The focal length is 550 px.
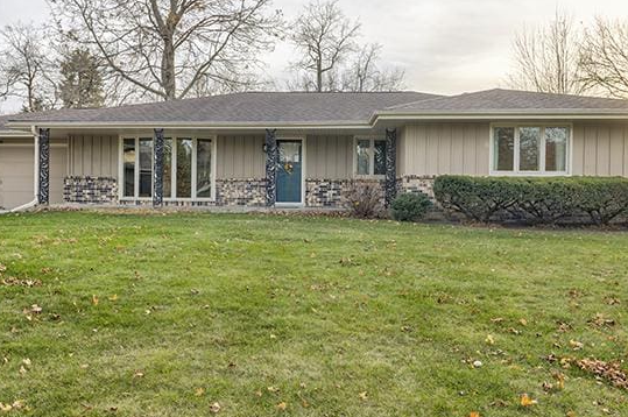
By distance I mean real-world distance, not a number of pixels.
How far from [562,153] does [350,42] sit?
2169cm

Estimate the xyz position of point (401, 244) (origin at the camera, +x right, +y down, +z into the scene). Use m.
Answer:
(1.37, 0.56, 8.93)

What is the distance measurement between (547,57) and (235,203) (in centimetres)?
2249

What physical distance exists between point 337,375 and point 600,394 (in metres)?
1.72

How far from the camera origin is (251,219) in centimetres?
1221

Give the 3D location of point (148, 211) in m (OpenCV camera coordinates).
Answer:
(-4.32, 0.07, 14.19)

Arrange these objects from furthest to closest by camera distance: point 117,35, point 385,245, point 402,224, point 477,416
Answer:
point 117,35
point 402,224
point 385,245
point 477,416

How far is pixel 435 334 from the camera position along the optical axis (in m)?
4.74

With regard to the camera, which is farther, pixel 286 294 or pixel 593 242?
pixel 593 242

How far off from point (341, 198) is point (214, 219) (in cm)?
499

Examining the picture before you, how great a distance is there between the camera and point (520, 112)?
13368 mm

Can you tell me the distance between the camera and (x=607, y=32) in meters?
28.7

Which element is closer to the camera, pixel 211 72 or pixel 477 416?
pixel 477 416

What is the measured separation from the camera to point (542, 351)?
14.7 ft

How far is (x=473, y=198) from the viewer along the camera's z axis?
40.3ft

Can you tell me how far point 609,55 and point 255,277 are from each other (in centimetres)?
2885

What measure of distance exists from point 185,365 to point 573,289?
4.45 meters

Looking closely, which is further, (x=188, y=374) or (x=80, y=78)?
(x=80, y=78)

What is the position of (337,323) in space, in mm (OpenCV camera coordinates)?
(195, 1013, 4924)

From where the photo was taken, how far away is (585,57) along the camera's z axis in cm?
2931

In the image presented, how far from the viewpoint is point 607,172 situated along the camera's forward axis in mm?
14076

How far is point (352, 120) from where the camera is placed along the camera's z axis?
14891 mm

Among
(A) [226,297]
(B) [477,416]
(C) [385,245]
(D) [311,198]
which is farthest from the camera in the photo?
(D) [311,198]
